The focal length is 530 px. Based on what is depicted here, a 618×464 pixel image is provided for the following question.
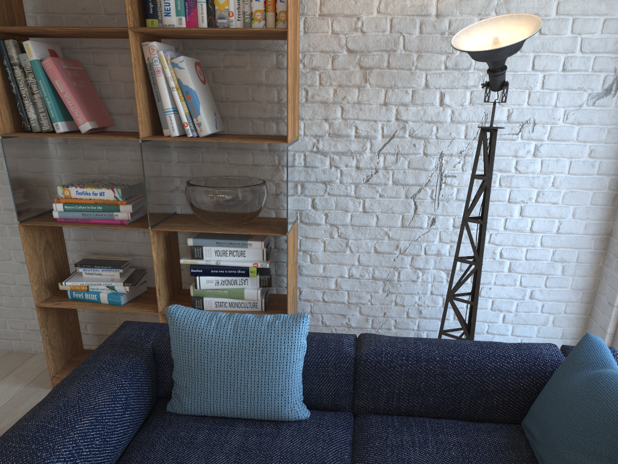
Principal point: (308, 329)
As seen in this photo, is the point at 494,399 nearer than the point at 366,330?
Yes

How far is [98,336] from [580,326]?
2800mm

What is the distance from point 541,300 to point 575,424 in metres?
1.45

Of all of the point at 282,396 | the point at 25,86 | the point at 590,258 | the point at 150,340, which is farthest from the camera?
the point at 590,258

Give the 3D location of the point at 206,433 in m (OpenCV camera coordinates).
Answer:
(-0.36, 0.37, 1.86)

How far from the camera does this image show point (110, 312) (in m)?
3.16

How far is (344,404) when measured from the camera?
2.06 meters

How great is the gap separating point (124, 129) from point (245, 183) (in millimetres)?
684

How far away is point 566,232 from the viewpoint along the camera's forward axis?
8.82 ft

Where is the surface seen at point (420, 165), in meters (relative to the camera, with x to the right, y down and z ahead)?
(0.56, -0.82, 2.63)

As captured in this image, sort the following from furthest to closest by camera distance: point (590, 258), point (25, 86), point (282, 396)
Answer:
point (590, 258), point (25, 86), point (282, 396)

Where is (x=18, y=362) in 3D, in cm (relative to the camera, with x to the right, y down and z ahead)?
(-177, 20, 320)

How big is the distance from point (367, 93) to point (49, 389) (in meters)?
2.30

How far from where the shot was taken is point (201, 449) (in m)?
1.78

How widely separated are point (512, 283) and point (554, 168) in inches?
23.7

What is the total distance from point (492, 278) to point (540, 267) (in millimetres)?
245

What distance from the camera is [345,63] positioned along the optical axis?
2.48 metres

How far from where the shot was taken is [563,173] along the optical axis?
2575mm

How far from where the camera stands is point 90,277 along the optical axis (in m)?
2.78

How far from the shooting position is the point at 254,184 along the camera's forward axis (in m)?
2.71

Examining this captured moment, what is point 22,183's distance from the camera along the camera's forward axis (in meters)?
2.55

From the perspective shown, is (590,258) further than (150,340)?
Yes

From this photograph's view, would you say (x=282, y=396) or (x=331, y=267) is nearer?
(x=282, y=396)
